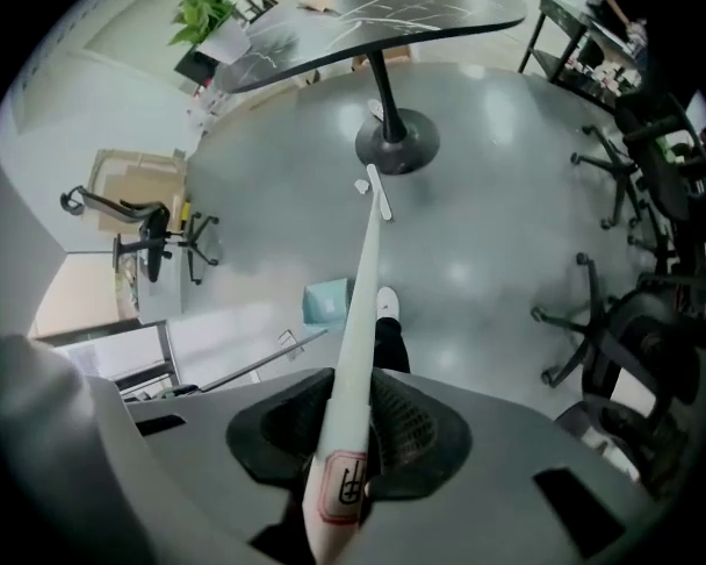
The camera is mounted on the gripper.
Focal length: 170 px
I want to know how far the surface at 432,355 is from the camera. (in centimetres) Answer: approximately 79.7 centimetres
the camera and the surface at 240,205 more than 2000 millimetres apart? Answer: no
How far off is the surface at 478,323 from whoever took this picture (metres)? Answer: approximately 0.725 metres
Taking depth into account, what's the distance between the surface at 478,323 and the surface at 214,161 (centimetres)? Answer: approximately 255.2 centimetres
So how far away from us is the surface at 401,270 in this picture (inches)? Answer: approximately 32.6 inches
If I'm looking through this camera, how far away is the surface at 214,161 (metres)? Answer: approximately 1.295 metres
